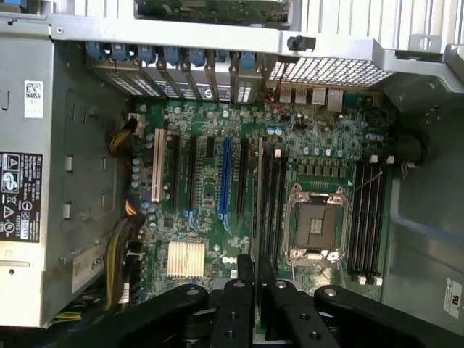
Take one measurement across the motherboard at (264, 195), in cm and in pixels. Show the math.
Real size ≈ 31.4 cm
Edges: (132, 197), (388, 195)
Size in pixels = √((388 − 132)² + (197 − 195)²) = 256 px
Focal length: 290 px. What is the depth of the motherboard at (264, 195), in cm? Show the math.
Distance = focal length × real size / size in pixels = 290 × 31.4 / 256 = 35.6 cm
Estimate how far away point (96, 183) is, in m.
0.279
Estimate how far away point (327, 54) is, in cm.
19.8
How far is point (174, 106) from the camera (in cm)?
34.8
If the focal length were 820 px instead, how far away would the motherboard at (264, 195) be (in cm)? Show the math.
Distance = focal length × real size / size in pixels = 820 × 31.4 / 256 = 100.6 cm
